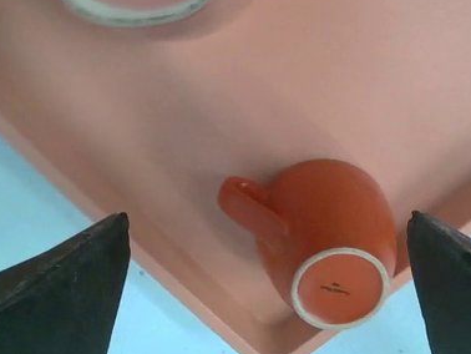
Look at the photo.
<question>Pushing it toward the image centre, which direction does the mug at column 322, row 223 go: left or right?
Options: left | right</question>
<answer>left</answer>
<question>Would rotating the camera to the left push the mug further from the centre of view?
Options: yes | no</question>
<answer>yes</answer>
